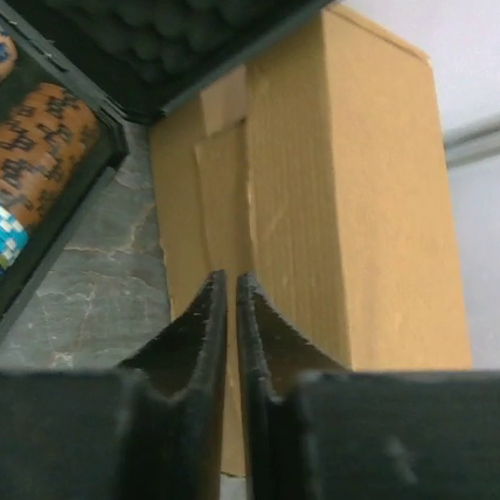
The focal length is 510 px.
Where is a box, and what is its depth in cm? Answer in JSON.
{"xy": [303, 183], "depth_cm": 24.0}
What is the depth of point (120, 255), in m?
0.32
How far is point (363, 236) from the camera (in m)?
0.23
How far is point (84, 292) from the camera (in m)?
0.30
